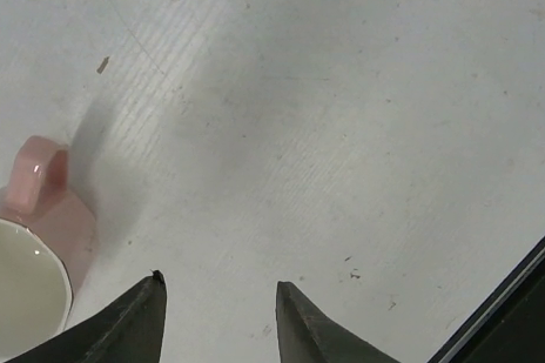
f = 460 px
If a spotlight crossed the photo starting at the left edge, would it light the handle after or before lighting the centre?
before
Is it false that the handle sits left of the photo's centre?
no
